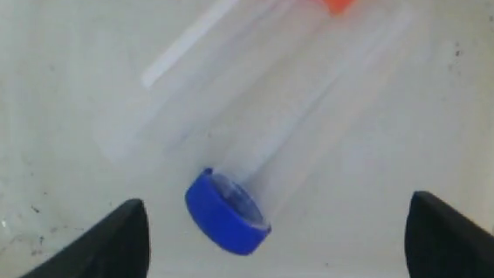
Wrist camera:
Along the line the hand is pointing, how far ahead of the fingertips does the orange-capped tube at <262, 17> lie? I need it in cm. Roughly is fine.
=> That'd be 6 cm.
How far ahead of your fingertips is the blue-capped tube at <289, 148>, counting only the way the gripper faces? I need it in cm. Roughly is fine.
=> That'd be 6 cm.
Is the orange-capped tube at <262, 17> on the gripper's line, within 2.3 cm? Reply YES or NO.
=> NO
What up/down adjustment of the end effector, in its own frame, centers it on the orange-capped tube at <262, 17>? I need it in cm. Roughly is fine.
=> The gripper should go 5 cm up.
